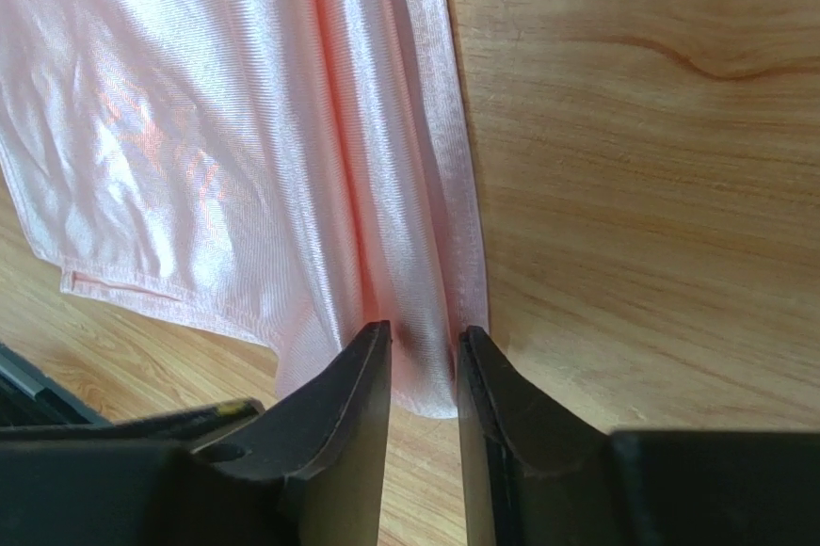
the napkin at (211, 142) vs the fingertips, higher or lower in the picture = Higher.
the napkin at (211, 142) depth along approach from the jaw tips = 7 cm.
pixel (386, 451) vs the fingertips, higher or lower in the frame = Lower.
